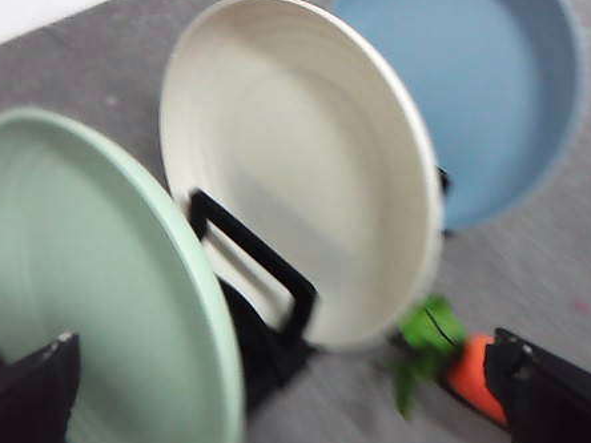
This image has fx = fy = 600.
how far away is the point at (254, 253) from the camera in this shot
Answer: About 14.6 inches
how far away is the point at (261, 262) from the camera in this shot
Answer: About 14.6 inches
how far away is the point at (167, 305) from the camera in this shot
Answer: About 10.9 inches
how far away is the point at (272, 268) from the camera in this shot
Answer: About 14.3 inches
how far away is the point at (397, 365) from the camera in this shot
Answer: About 16.4 inches
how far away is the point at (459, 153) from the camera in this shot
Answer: About 17.5 inches
